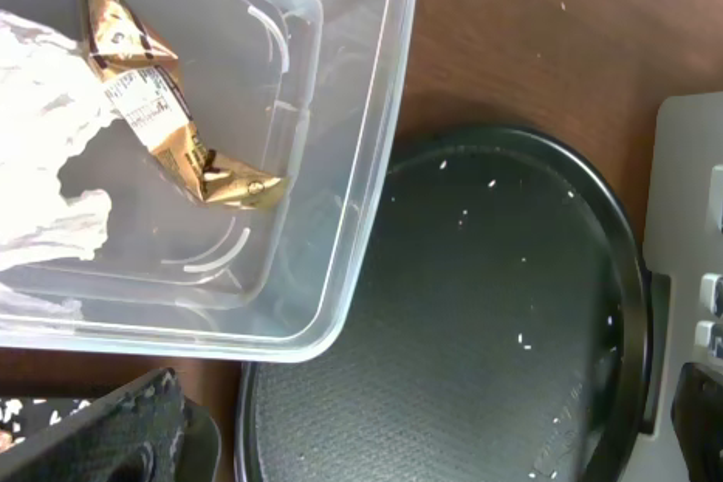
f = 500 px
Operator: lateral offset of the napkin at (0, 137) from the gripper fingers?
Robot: Approximately 17.1 centimetres to the left.
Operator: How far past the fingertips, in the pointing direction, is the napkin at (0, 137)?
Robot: About 11.9 centimetres, forward only.
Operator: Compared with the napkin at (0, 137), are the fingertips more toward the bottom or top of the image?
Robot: The fingertips are closer to the bottom edge than the napkin at (0, 137).
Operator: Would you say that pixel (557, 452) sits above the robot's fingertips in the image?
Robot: No.
